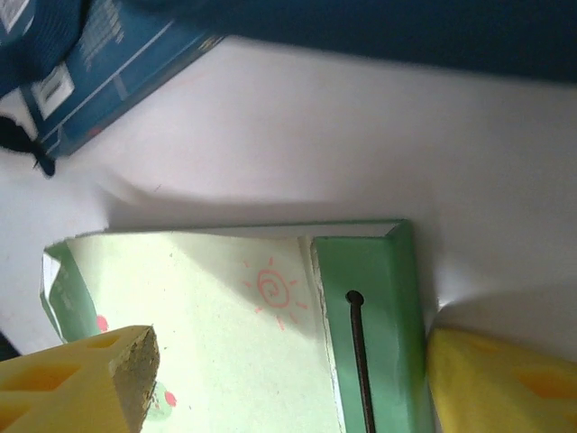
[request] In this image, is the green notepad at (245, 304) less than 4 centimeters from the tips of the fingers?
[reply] Yes.
